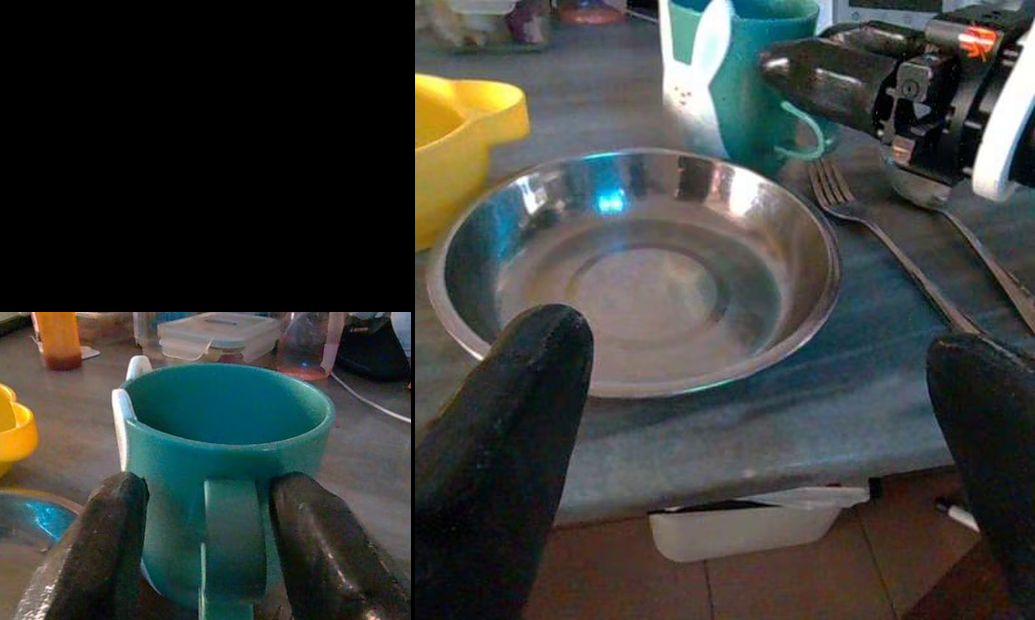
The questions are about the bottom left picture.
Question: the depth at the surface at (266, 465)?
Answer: 100 mm

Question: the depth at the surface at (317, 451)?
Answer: 112 mm

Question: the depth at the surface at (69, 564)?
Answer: 60 mm

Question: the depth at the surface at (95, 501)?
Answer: 80 mm

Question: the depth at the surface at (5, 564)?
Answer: 162 mm

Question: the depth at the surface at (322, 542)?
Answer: 67 mm

